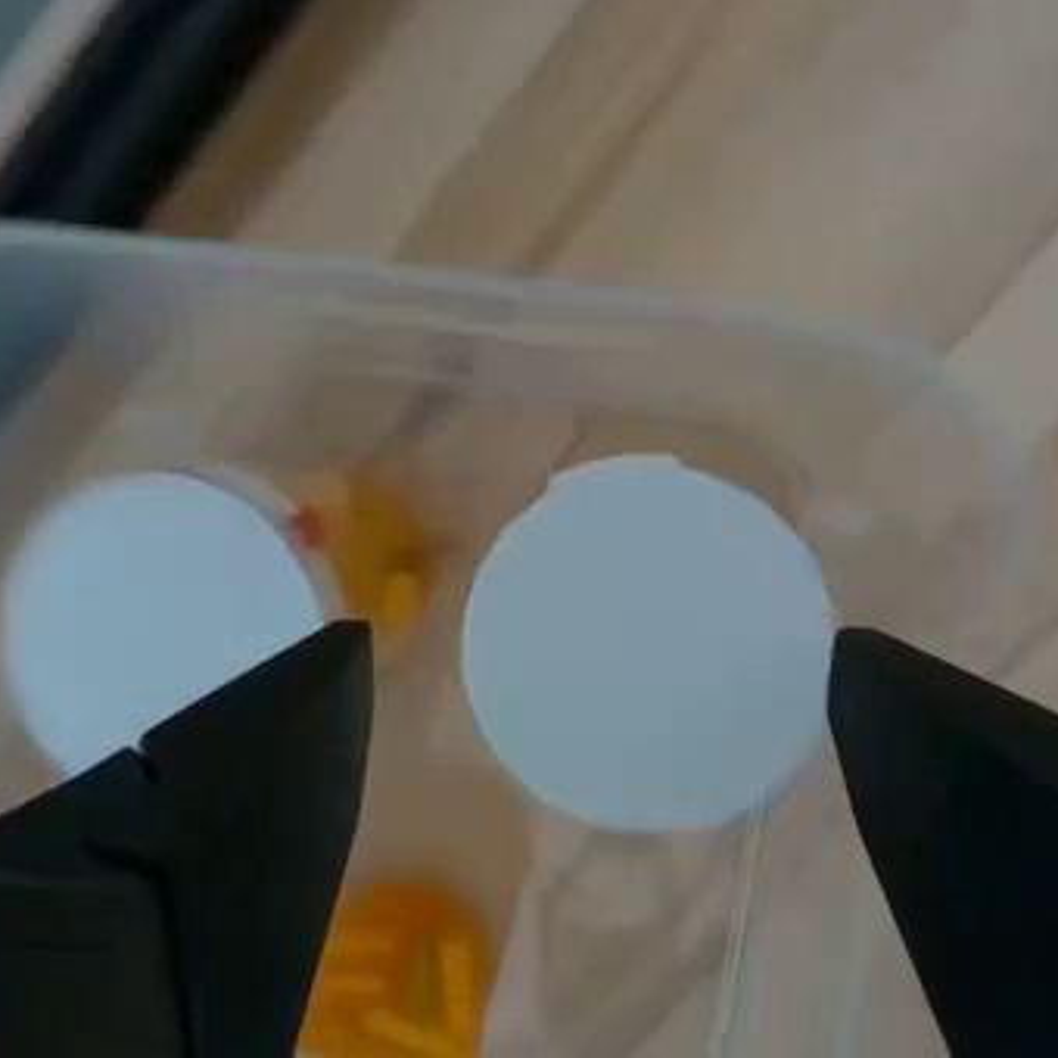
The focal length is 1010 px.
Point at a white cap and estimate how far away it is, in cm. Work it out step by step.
Location: (651, 611)
Edge pixels: (629, 825), (665, 460)
Apparent size = √((665 − 629)² + (825 − 460)²) = 367 px
True size ≈ 4.3 cm
Distance = focal length × true size / apparent size = 1010 × 4.3 / 367 = 11.8 cm
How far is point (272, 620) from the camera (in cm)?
12.1
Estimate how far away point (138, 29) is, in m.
0.167
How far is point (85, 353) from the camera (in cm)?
19.0
